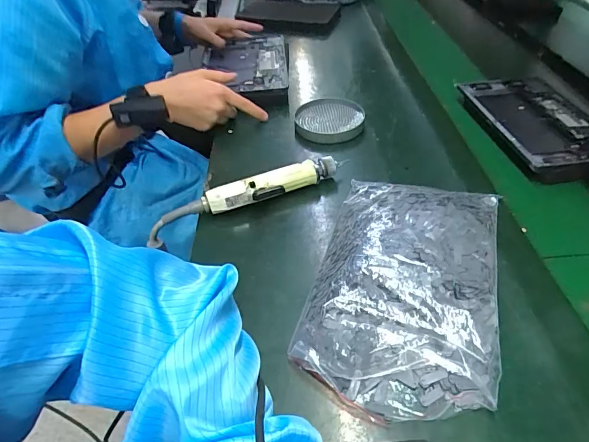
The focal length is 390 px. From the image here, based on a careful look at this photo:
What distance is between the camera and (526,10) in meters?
1.20

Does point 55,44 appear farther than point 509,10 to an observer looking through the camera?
No

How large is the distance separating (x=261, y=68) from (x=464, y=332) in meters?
0.64

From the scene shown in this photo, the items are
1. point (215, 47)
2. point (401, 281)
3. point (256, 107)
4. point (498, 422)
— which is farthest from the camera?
point (215, 47)

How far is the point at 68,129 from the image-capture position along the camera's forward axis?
0.58 m

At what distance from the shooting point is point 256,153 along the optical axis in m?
0.63

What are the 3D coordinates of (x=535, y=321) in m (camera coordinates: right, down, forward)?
(0.233, 0.096, 0.349)

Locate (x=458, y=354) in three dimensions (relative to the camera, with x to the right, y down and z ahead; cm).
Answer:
(14.3, 11.6, 32.0)

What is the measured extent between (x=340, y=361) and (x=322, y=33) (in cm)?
89.1

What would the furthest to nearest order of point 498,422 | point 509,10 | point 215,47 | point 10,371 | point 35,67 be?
1. point 509,10
2. point 215,47
3. point 35,67
4. point 498,422
5. point 10,371

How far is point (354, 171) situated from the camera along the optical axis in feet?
1.79

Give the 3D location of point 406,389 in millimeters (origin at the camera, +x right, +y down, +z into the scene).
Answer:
(98, 145, 324)

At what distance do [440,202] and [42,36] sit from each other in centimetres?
49.8

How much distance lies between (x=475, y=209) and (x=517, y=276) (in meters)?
0.09

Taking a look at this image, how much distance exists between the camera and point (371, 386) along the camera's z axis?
32.8 cm

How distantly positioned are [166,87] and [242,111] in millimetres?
123

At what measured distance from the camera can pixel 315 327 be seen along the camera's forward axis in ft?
1.17

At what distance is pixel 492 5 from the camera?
49.82 inches

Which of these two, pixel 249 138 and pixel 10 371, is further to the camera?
pixel 249 138

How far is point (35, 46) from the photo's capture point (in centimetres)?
46.9

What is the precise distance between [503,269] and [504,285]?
0.071ft

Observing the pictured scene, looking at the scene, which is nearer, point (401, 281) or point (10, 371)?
point (10, 371)

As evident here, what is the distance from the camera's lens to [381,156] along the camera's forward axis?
1.884 feet
